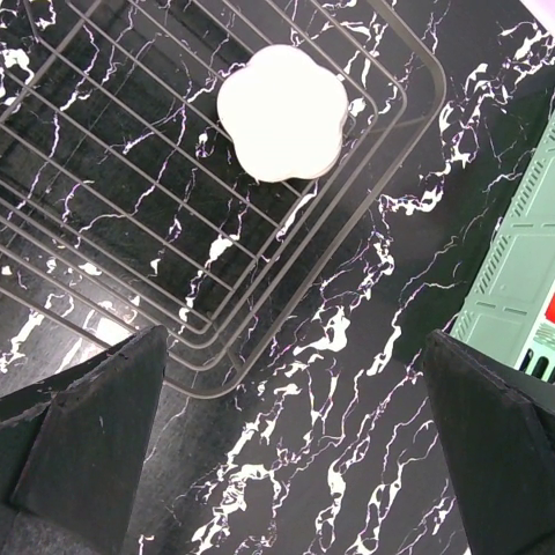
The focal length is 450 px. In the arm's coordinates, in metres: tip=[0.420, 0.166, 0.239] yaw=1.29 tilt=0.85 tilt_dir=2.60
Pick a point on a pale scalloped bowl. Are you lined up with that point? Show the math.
Pale scalloped bowl: pixel (278, 112)
Where the gripper would land if it went straight down: (214, 290)
Error right in the picture: about 0.037 m
Error up in the picture: about 0.124 m
Picture right, in the arm's axes = (cos(yaw), sin(yaw)) = (cos(1.29), sin(1.29)) = (0.277, 0.961)
Picture up, in the arm's axes = (-sin(yaw), cos(yaw)) = (-0.961, 0.277)
Move = error right * picture right + error up * picture up = 0.037 * (0.277, 0.961) + 0.124 * (-0.961, 0.277) = (-0.109, 0.070) m
New position = tip + move = (0.420, 0.166) + (-0.109, 0.070) = (0.311, 0.236) m
Distance to move = sqrt((-0.109)^2 + 0.070^2) = 0.130 m
Lined up (within 0.02 m)? 0.130 >= 0.02, so no
